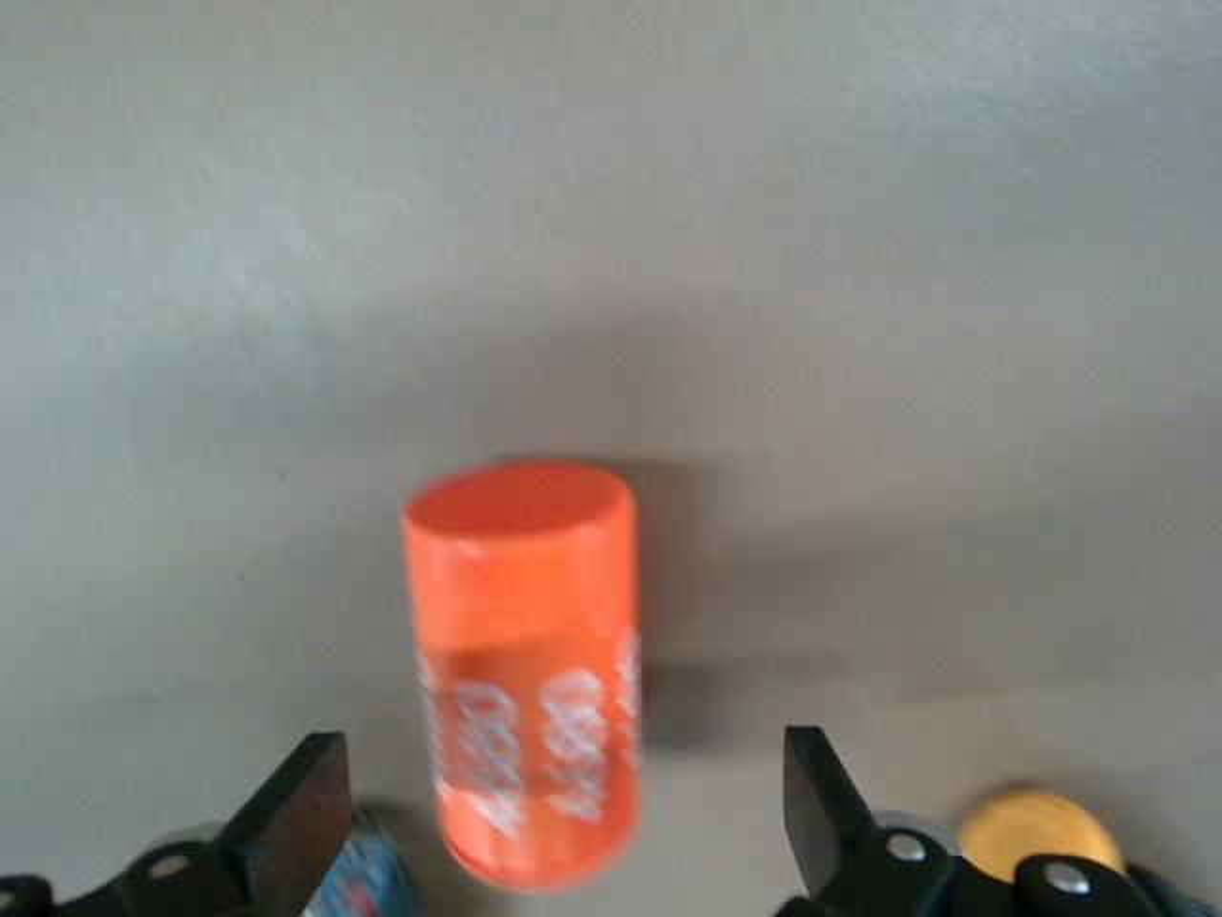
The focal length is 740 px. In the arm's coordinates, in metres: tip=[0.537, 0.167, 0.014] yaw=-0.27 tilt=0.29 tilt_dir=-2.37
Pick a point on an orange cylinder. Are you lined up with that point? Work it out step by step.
Orange cylinder: at (524, 545)
Spot straight below the gripper: (570, 746)
Error right in the image ≈ -0.003 m
Error up in the image ≈ 0.056 m
Image right, in the arm's axes = (cos(yaw), sin(yaw)) = (cos(-0.27), sin(-0.27)) = (0.964, -0.267)
Image up, in the arm's axes = (-sin(yaw), cos(yaw)) = (0.267, 0.964)
Move = error right · image right + error up · image up = -0.003 · (0.964, -0.267) + 0.056 · (0.267, 0.964) = (0.012, 0.055) m
Goal = tip + move = (0.537, 0.167) + (0.012, 0.055) = (0.549, 0.222) m
Length of the move = √(0.012² + 0.055²) = 0.056 m
Lined up (within 0.02 m)? 0.056 ≥ 0.02, so no
